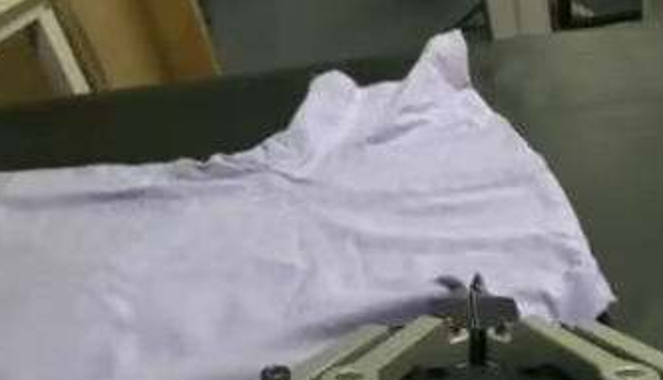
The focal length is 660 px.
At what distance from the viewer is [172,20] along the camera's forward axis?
2327 millimetres

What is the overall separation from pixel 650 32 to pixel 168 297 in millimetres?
386

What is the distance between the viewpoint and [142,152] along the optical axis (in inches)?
20.26

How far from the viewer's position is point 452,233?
0.34m

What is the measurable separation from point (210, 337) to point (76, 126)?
0.32m

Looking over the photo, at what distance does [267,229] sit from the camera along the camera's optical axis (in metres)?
0.39

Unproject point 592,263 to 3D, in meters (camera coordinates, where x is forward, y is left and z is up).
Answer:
(0.284, -0.118, -0.034)

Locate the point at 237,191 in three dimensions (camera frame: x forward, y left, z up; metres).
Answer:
(0.432, 0.057, -0.001)

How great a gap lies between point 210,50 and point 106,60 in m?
0.32

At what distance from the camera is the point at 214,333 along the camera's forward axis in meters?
0.33

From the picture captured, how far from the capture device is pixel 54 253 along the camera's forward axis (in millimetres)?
427

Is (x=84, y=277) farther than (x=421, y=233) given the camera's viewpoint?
Yes

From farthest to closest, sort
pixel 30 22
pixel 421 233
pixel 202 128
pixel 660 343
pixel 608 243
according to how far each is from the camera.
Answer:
pixel 30 22, pixel 202 128, pixel 421 233, pixel 608 243, pixel 660 343

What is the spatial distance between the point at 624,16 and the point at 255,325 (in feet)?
7.15

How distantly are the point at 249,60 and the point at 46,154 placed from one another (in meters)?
2.41

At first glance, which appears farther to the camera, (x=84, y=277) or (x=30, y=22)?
(x=30, y=22)

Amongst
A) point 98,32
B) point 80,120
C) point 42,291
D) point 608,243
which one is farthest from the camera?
point 98,32

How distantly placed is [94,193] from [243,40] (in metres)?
2.77

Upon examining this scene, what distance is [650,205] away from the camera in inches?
12.50

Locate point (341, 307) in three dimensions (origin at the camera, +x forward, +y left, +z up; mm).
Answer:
(307, -6, -53)

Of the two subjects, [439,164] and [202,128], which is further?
[202,128]

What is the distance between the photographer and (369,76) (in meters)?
0.53

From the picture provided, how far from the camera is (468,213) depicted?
351mm
